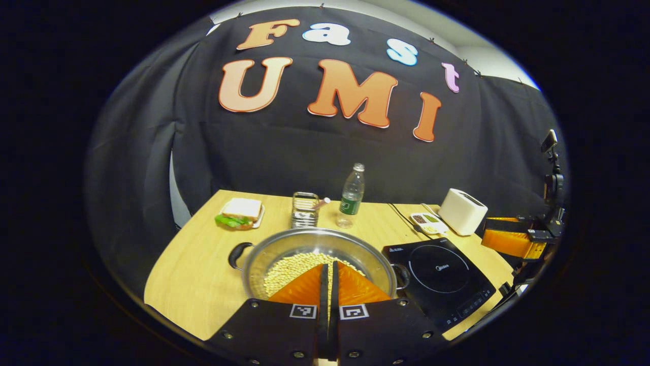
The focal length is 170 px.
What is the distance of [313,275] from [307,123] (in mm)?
596

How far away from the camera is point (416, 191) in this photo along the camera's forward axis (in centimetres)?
74.1

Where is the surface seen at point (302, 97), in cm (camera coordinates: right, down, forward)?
(-8.4, -37.8, 53.4)

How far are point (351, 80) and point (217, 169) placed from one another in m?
0.743

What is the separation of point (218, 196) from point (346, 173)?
54.4 centimetres

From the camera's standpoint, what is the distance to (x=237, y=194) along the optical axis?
1.959ft

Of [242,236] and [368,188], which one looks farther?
[368,188]

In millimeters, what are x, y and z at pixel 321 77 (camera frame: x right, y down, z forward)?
(-11, -464, 491)

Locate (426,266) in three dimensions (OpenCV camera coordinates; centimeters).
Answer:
(22.6, 20.5, 26.6)

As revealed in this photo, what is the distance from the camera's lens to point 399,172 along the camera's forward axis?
692 mm

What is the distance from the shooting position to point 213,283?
202 mm

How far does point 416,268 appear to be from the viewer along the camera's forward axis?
266mm

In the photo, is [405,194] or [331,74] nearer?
[331,74]

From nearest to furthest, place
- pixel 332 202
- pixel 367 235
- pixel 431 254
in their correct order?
1. pixel 431 254
2. pixel 367 235
3. pixel 332 202

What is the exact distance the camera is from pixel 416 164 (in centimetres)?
67.2

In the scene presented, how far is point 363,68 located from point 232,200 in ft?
2.360

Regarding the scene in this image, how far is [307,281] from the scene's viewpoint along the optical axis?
0.103 m

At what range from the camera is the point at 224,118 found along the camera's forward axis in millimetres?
551

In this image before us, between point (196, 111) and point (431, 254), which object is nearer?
point (431, 254)

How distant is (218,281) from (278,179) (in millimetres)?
536

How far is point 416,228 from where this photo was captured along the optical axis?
1.601ft

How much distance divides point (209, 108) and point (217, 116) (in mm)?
71

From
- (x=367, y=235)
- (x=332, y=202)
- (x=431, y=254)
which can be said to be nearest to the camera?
(x=431, y=254)
